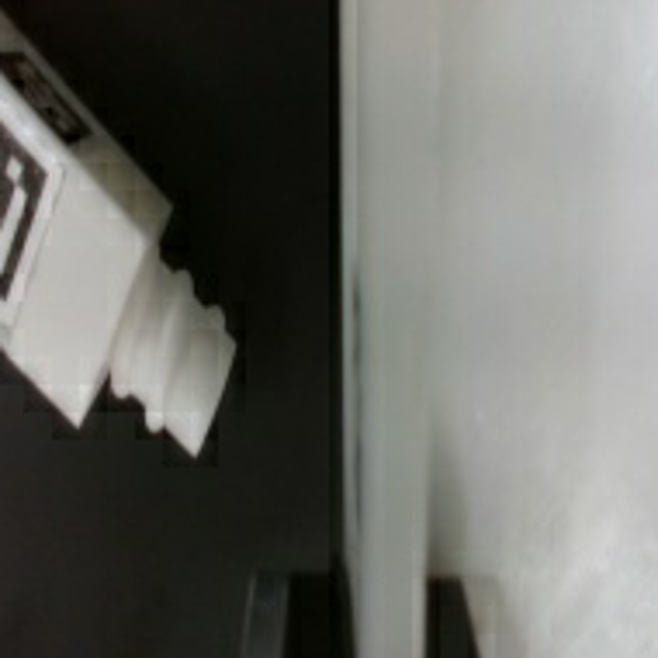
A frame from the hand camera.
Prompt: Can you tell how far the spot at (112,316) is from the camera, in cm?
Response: 12.5 centimeters

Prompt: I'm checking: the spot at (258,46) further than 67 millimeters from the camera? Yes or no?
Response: yes

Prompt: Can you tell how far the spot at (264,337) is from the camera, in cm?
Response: 16.0 centimeters

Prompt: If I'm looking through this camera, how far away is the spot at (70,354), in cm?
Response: 12.6 centimeters

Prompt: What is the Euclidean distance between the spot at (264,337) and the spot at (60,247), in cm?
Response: 5.7 centimeters

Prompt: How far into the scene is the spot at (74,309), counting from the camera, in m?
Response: 0.124 meters

